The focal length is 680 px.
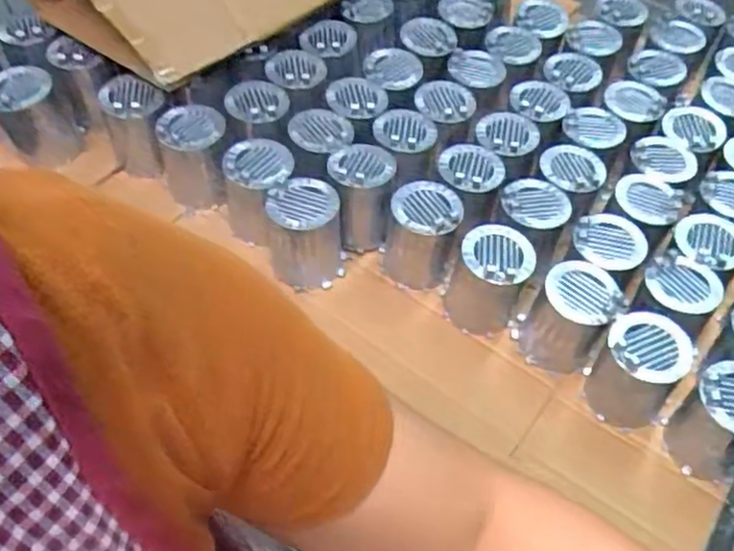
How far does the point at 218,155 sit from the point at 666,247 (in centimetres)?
56.0

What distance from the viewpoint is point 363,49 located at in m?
1.033

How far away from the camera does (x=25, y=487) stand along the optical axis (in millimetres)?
201

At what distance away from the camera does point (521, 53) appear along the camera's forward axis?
1.048 m

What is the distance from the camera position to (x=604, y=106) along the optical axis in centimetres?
97.1

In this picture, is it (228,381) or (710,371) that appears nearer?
(228,381)

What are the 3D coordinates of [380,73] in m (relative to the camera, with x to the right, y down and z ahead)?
(0.020, -0.300, 1.006)

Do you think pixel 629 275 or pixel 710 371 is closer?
pixel 710 371

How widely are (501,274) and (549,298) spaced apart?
6.1cm

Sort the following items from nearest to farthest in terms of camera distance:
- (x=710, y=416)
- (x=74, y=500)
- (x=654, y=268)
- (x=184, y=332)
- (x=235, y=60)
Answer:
(x=74, y=500), (x=184, y=332), (x=710, y=416), (x=654, y=268), (x=235, y=60)

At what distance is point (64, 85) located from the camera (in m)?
0.944

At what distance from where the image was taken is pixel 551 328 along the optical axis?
76.5 cm

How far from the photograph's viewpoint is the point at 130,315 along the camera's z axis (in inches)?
8.90

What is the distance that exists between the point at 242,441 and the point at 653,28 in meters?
1.079

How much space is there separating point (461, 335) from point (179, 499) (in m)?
0.632

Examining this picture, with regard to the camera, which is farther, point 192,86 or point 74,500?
point 192,86

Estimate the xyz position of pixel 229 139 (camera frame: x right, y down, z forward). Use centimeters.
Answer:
(-17.9, -17.7, 89.0)

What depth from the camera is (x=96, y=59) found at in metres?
0.954

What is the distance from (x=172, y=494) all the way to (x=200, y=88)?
78.9cm

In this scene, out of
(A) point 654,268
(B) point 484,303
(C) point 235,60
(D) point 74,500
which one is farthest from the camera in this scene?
(C) point 235,60

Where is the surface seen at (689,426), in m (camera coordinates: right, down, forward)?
(0.340, 0.160, 0.703)

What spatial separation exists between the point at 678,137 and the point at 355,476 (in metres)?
0.828

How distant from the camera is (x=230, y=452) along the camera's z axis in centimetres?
25.5
